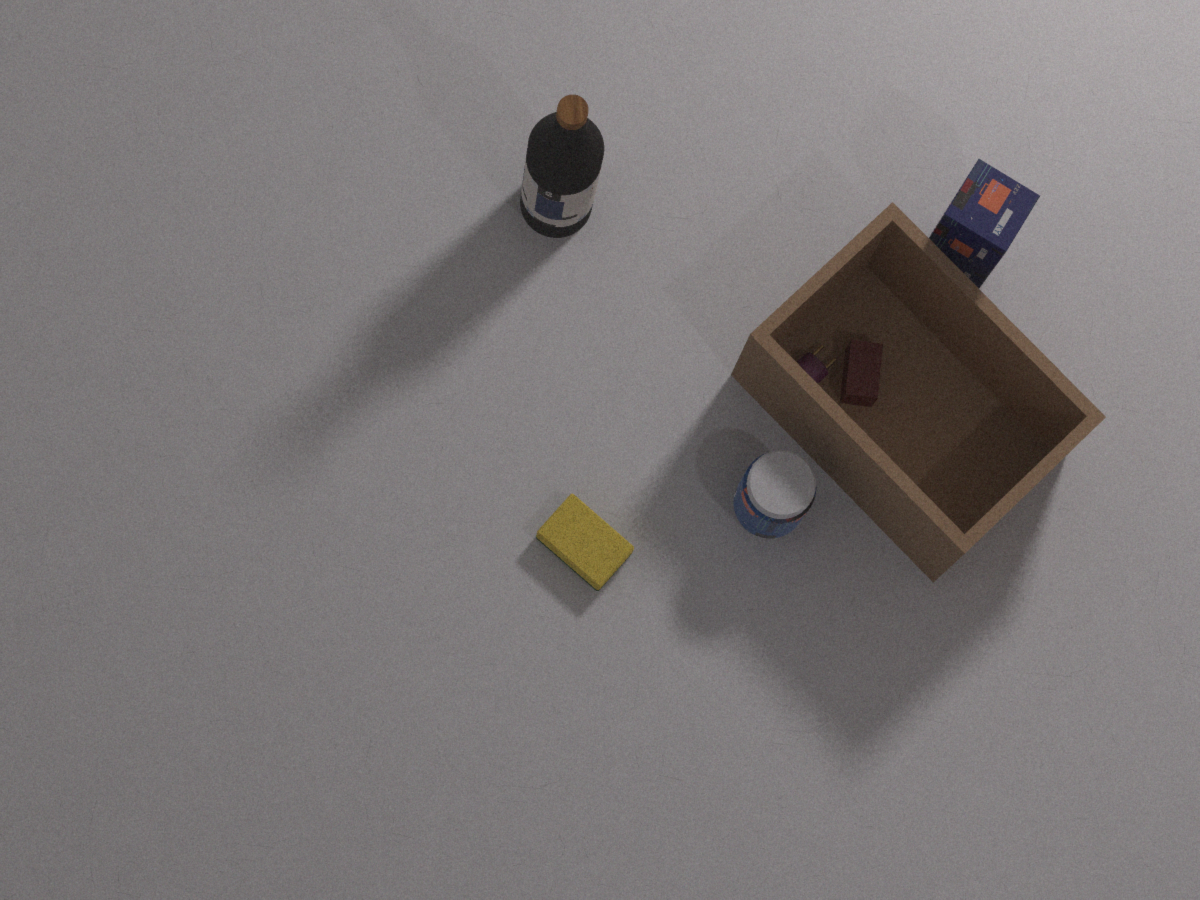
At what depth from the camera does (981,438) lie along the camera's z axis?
2983 mm

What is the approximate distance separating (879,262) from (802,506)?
29.5cm

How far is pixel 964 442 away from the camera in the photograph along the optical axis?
2.98 m

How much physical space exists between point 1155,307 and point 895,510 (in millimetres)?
395

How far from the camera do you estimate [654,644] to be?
9.570 feet

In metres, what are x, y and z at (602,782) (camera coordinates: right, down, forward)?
(0.003, 0.334, 2.884)

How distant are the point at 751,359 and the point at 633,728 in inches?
15.40

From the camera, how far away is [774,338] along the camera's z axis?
2884 millimetres

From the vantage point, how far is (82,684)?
2.87m

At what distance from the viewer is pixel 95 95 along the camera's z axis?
3.00m

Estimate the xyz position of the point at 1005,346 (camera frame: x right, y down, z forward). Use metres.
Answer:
(0.405, -0.103, 2.860)

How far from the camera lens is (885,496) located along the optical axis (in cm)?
285.7

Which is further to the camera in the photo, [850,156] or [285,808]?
[850,156]

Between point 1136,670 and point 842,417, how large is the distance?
1.411 feet

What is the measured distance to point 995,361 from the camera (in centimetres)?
291.4

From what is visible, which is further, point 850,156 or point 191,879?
point 850,156

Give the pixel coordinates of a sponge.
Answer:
(584, 542)

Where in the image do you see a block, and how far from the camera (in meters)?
[861, 373], 2.947 meters
